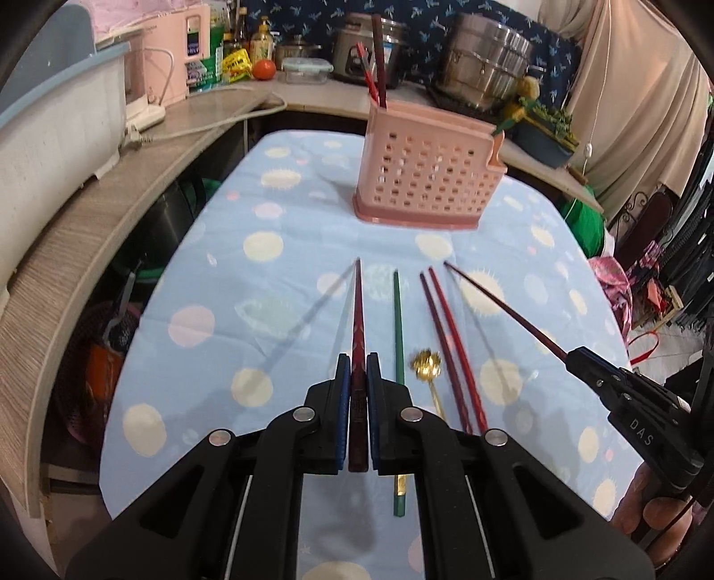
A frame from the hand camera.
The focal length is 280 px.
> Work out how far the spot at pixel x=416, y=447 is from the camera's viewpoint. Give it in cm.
6.5
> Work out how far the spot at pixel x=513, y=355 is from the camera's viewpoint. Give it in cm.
25.8
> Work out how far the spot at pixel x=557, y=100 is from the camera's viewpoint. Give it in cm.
71.3
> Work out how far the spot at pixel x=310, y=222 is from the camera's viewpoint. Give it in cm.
32.6
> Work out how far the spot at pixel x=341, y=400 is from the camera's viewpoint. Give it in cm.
8.6
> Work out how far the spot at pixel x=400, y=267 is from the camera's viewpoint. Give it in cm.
30.5
